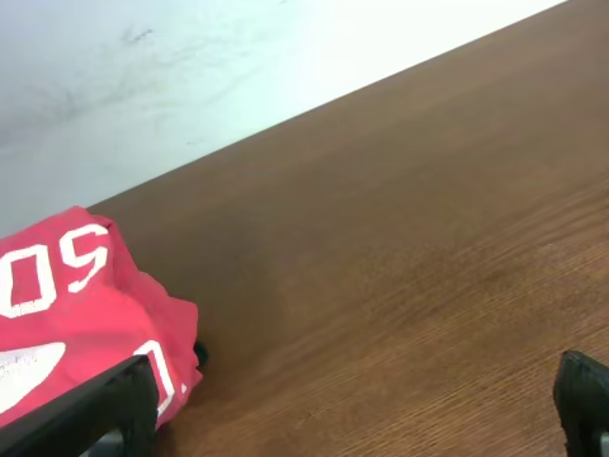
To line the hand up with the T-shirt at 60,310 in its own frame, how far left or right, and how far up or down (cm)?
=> It's 17.5 centimeters left and 7.6 centimeters down.
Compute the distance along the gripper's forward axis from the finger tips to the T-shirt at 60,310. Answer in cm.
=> Approx. 12.3 centimeters.
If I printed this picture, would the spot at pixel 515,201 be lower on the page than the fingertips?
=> No.
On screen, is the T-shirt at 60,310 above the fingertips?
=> Yes.
